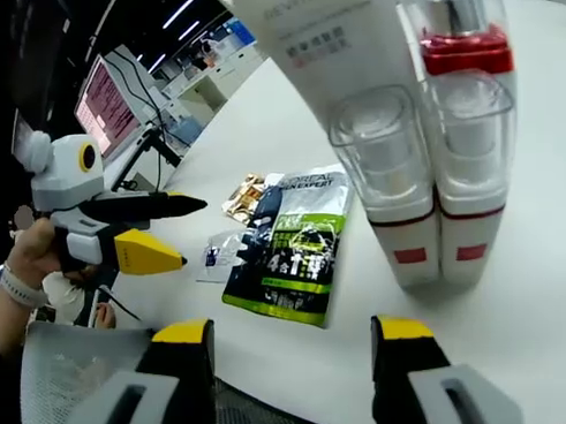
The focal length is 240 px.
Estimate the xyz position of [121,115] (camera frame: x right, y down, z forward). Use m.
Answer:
(-0.408, -0.241, 0.477)

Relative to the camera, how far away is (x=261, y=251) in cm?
22.9

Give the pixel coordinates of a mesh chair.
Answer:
(75, 373)

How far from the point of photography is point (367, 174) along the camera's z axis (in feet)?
0.239

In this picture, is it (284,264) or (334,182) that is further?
(334,182)

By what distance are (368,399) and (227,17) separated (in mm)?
6025

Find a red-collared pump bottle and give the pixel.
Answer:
(457, 6)

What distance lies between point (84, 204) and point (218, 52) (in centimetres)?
307.0

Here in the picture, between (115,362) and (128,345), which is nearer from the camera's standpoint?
(115,362)

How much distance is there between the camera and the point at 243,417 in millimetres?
147

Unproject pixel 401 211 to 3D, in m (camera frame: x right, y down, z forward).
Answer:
(0.042, 0.000, 0.078)

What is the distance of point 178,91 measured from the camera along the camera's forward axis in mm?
3153

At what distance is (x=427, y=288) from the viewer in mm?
129

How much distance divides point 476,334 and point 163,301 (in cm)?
33.2

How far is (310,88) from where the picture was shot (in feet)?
0.280

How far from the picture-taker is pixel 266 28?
0.232 ft

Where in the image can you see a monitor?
(105, 108)

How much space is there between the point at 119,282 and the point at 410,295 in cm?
51.0

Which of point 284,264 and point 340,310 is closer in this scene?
point 340,310

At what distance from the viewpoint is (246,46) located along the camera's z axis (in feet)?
7.181
